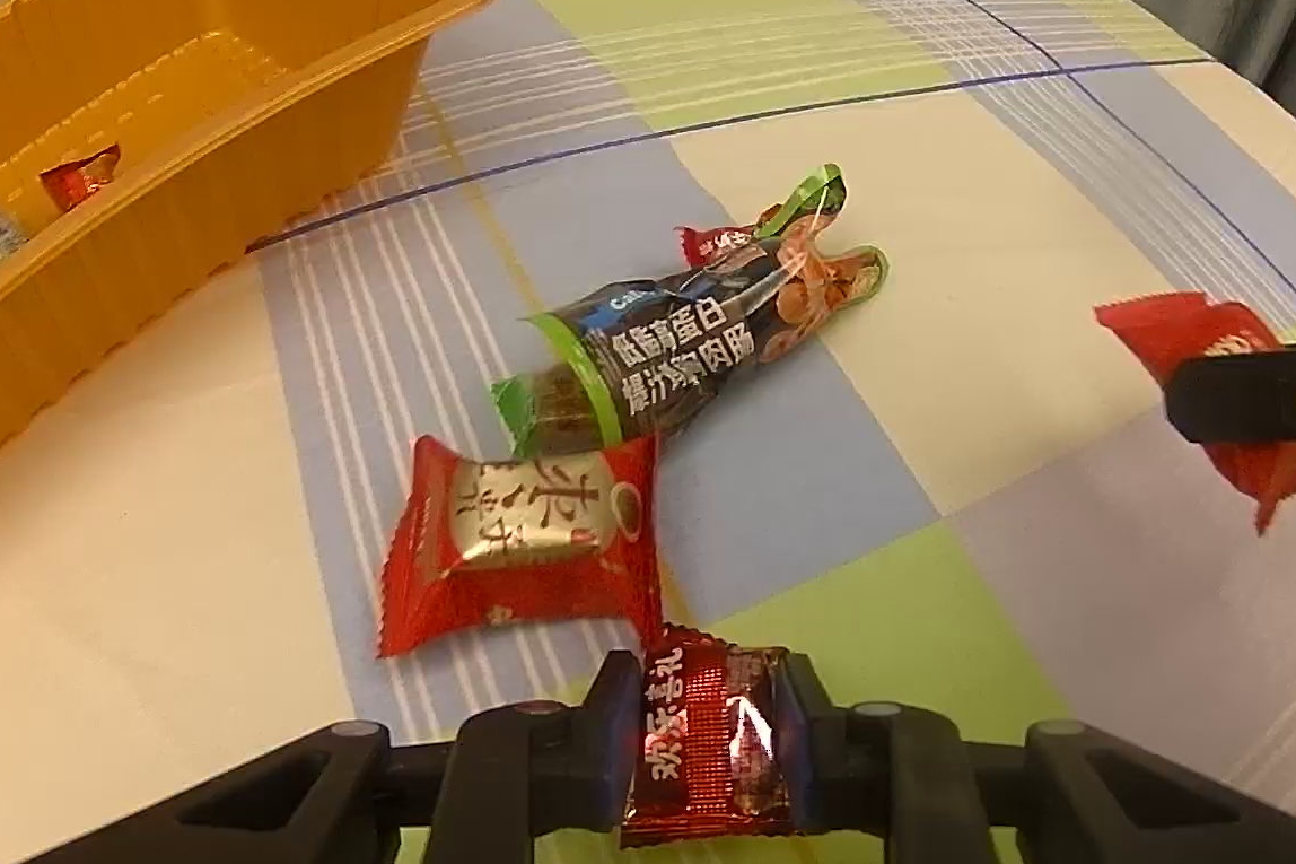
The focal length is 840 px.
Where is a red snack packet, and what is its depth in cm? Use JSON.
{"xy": [492, 539], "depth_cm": 16.3}
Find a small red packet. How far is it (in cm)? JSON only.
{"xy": [711, 742], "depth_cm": 13.9}
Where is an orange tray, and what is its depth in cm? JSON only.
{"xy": [247, 40], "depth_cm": 30.2}
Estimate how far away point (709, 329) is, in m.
0.20
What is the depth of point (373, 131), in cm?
24.8
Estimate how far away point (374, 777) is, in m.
0.09
